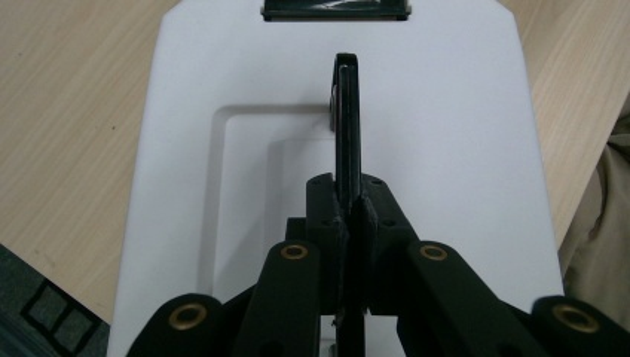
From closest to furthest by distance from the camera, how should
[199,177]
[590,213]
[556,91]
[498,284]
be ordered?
[498,284] < [199,177] < [556,91] < [590,213]

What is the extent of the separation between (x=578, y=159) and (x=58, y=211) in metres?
0.379

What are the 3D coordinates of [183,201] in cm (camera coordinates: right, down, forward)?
(-5.2, 0.9, 12.6)

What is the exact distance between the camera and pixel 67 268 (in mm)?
231

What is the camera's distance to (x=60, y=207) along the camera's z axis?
24.1cm

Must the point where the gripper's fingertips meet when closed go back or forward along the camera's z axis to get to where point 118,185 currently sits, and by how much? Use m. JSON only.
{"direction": "forward", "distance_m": 0.127}

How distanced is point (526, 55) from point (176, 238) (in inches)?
10.65

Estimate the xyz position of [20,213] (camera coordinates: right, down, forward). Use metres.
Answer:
(-0.224, 0.026, 0.243)

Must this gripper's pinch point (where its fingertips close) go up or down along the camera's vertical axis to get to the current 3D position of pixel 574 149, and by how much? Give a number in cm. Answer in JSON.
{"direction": "up", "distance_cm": 2.8}

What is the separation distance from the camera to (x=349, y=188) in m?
0.088

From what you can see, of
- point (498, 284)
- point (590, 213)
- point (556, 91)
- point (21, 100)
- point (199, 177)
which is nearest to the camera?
point (498, 284)

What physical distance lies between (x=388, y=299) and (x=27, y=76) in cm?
34.0

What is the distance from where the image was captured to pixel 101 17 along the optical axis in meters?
0.274

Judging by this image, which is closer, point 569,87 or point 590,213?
point 569,87

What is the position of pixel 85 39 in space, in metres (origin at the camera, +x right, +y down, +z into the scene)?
(-0.194, -0.118, 0.270)

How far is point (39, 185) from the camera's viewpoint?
24.6 cm

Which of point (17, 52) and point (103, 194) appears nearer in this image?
point (103, 194)

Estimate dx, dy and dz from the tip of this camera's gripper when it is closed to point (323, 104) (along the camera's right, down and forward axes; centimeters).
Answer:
(-0.6, -3.9, 2.5)

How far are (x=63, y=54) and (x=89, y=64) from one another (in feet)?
0.091

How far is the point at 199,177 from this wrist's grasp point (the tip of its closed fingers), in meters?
0.059

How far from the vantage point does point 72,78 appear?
26.3 centimetres

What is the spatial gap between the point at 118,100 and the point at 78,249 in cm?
11.7

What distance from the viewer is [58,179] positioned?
0.245 metres

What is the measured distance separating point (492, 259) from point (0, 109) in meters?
0.363

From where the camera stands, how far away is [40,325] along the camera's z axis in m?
0.971

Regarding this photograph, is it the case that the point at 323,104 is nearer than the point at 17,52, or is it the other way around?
the point at 323,104

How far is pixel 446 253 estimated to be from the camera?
2.67 inches
